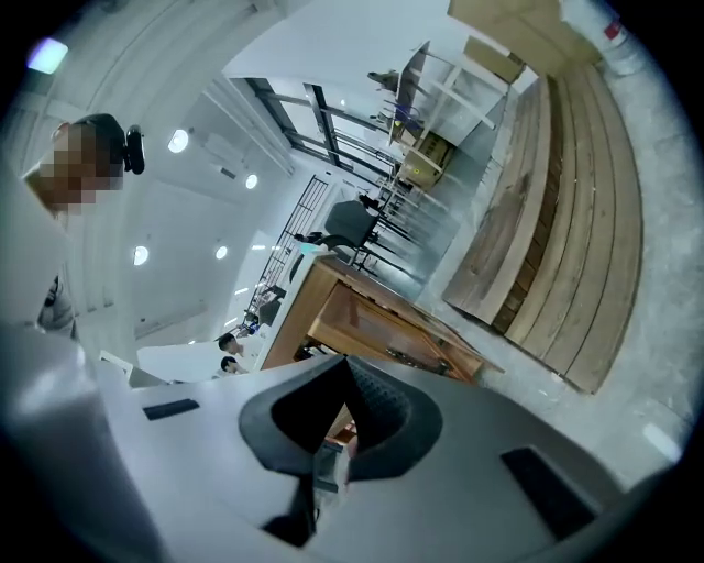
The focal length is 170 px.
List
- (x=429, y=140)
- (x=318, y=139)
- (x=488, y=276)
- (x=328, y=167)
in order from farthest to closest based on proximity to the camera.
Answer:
(x=328, y=167)
(x=318, y=139)
(x=429, y=140)
(x=488, y=276)

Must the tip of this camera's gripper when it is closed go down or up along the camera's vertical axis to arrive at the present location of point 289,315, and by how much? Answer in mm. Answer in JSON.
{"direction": "down", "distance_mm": 55}

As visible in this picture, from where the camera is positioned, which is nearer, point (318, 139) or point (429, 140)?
point (429, 140)

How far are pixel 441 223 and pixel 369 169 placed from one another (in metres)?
4.193

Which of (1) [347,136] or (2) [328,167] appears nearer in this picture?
(1) [347,136]

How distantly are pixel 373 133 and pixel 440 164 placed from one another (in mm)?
1992

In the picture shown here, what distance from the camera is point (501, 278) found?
17.71 inches

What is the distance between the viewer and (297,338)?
0.440 m

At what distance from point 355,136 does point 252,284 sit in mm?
7066

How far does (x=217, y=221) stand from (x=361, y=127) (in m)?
5.556

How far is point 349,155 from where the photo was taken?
4.026 metres

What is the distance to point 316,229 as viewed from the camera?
641.0 cm

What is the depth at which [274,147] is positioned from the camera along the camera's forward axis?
14.914 ft

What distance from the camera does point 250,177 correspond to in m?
4.832

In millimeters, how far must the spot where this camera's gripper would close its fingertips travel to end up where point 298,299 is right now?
341

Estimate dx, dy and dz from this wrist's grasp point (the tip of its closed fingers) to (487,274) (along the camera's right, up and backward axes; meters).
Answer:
(0.532, 0.056, -0.416)

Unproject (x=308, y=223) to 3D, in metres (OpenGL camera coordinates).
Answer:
(-1.625, 2.060, -6.380)

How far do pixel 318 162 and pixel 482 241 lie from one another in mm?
6035

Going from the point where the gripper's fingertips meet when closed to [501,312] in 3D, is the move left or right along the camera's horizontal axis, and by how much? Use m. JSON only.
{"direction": "right", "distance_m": 0.489}

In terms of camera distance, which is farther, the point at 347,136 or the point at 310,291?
the point at 347,136

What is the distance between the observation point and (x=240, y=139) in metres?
3.593

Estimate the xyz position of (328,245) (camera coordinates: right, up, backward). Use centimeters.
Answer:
(-13.0, 18.3, -101.6)

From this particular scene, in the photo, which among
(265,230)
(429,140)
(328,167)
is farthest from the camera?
(265,230)

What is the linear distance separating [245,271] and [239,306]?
179.5 centimetres

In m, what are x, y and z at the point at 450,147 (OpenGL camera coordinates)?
(1.266, 1.596, -1.583)

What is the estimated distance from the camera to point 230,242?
601.0 cm

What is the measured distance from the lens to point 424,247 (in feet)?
3.575
